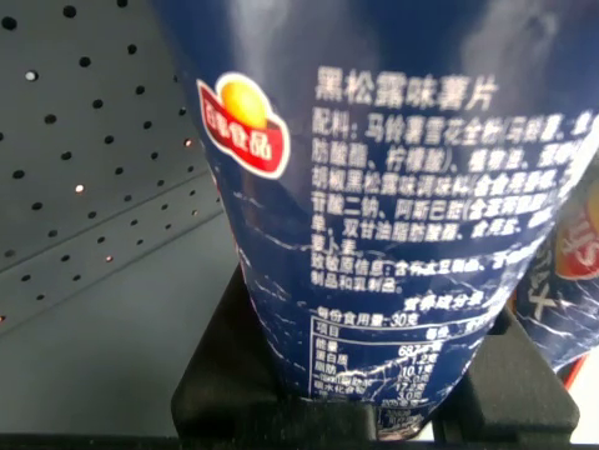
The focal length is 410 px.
Q: Which lies at the greater depth: point (149,176) or point (300,371)? Reply in plain English.
A: I think point (149,176).
Q: Which lies at the greater depth: point (540,30) or point (106,65)? Reply in plain English.
A: I think point (106,65).
Q: Which lies at the greater depth: point (31,84) or point (317,204)? Reply in plain English.
A: I think point (31,84).
Q: How far does point (227,413) lie from the point of view of this shot? A rough figure will do. Reply in plain English.
A: The camera is 7 cm from point (227,413).
Q: How far is it from point (31,84) over to point (227,413)? A rough figure will do. Reply in plain English.
A: They're about 20 cm apart.
Q: For the log: distance between point (106,65) and point (149,176)? A rough figure will do. Reply in plain English.
A: ~8 cm
